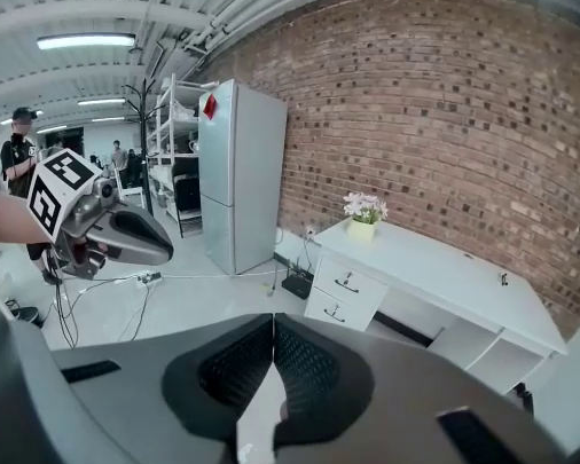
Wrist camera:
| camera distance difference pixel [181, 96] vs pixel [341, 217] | 0.41 m |
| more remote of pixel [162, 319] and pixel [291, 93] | pixel [291, 93] |
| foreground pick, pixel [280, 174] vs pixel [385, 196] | pixel [385, 196] |
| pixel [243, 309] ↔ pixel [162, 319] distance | 0.60 m |
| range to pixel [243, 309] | 1.21 m |
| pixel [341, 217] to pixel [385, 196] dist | 0.37 m |
